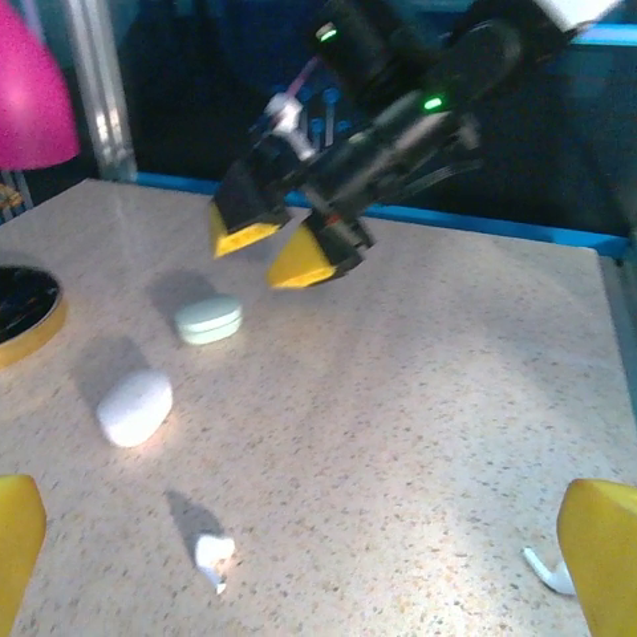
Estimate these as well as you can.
[request] Is the closed mint case at x=210, y=319's width under 0.69 inches?
[reply] No
[request] How long is it, the closed mint case at x=210, y=319?
[reply] 2 inches
[request] What's the as-the-crow-flies distance from the closed white case at x=134, y=406 to the closed mint case at x=210, y=319?
[reply] 4 inches
